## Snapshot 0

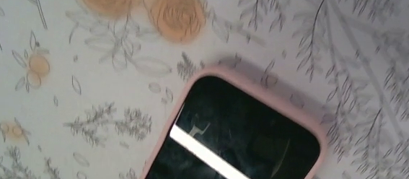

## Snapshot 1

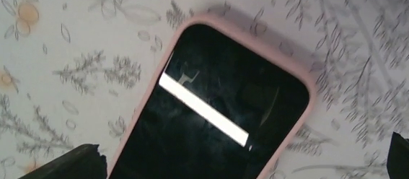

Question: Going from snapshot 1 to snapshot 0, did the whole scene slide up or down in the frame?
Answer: down

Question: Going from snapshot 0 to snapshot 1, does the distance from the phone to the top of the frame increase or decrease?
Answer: decrease

